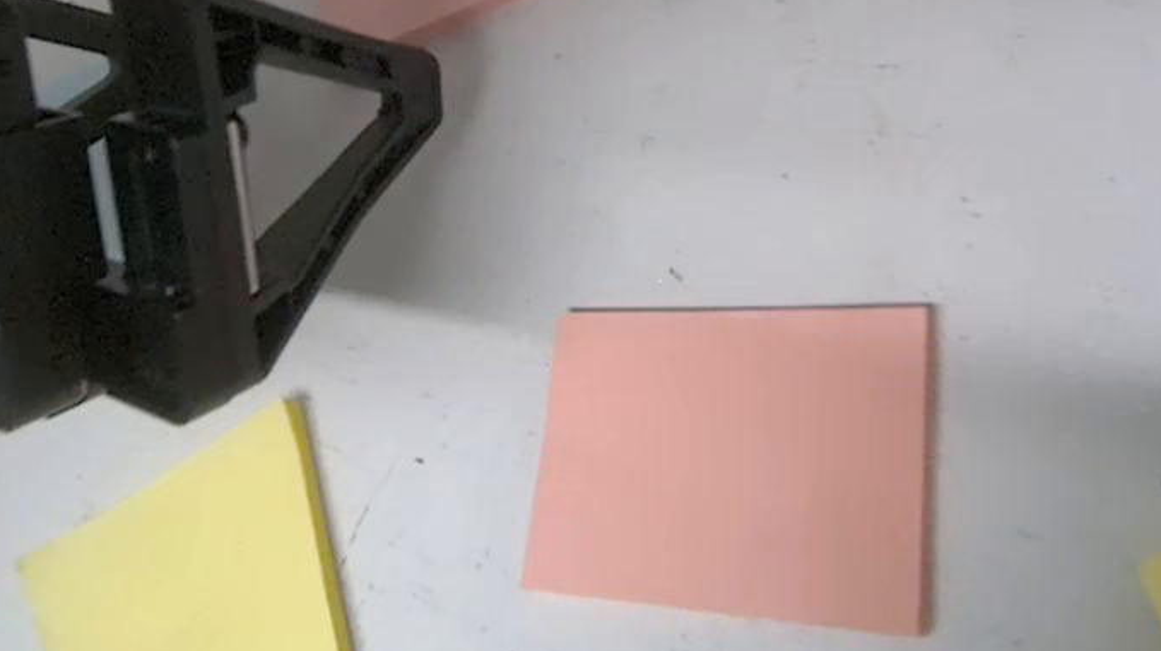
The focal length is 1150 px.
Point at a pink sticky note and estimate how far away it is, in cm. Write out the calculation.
Location: (736, 477)
Edge pixels: (542, 459), (929, 471)
Size in pixels = √((929 - 542)² + (471 - 459)²) = 387 px
Actual size ≈ 7.5 cm
Distance = focal length · actual size / size in pixels = 1150 · 7.5 / 387 = 22.3 cm
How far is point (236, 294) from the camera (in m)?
0.200
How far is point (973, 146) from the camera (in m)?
0.212
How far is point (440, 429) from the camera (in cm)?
24.6
